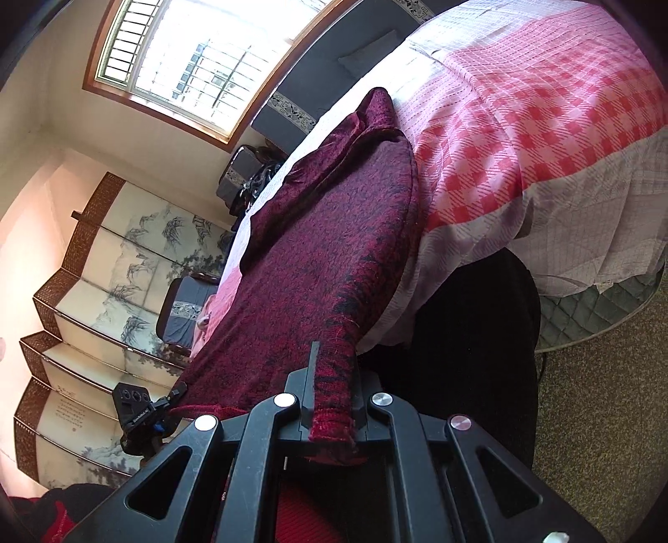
From the camera, how far is point 155,286?
1. 1.87 m
2. 0.95 m
3. 0.67 m
4. 1.33 m
1

How far apart, point to point, are point 158,118 and point 155,286?
1. 1.45 m
2. 0.74 m
1

Tell me the depth offset from point 380,92 to point 115,244.
1. 2.04 m
2. 1.31 m
3. 0.84 m
4. 3.17 m
2

What distance separates point 158,118 from the camera?
1. 1.41 m
2. 2.46 m
1

Distance from camera to point 139,168 minus distance to point 438,83: what is it?
1. 0.46 m
2. 0.82 m
3. 1.45 m
3

Is the separation between point 143,117 and the camera under 0.6 m?
1. No
2. Yes
1

